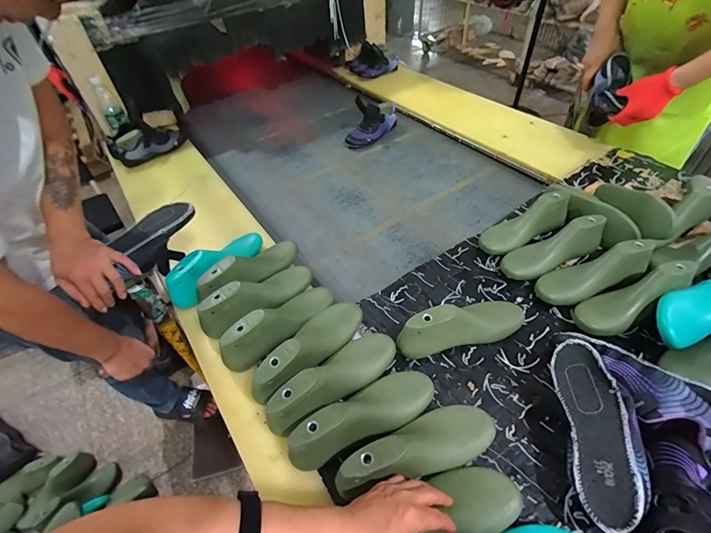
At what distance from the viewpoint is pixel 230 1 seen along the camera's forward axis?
1169 mm

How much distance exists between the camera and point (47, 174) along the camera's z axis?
2.041 feet

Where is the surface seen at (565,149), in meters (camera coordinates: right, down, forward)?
(0.636, -0.355, 1.085)

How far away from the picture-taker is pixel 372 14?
1.542 meters

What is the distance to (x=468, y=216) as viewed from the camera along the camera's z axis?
97.2cm

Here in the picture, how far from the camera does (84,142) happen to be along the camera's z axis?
2118mm

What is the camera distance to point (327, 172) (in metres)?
1.152

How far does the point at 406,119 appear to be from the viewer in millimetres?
1311

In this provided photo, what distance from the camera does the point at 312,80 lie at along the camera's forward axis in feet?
5.076

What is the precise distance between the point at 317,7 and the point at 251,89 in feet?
1.317

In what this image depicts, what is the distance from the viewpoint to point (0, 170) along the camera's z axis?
517mm

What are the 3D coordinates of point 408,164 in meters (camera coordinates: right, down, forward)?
(0.171, -0.327, 1.151)

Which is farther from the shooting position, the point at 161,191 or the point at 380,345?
the point at 161,191

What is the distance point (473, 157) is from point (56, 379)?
1699 mm

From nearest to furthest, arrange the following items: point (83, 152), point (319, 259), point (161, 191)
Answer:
point (319, 259)
point (161, 191)
point (83, 152)

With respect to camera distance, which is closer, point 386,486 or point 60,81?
point 386,486

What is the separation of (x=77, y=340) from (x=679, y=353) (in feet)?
3.402

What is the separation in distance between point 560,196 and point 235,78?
1.214m

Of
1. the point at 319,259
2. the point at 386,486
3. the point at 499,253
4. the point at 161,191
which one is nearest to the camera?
the point at 386,486

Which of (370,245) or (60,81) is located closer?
(370,245)

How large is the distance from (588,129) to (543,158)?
0.614ft

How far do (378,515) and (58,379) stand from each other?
4.923ft

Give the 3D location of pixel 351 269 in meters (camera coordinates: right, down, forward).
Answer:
(-0.011, 0.008, 0.877)
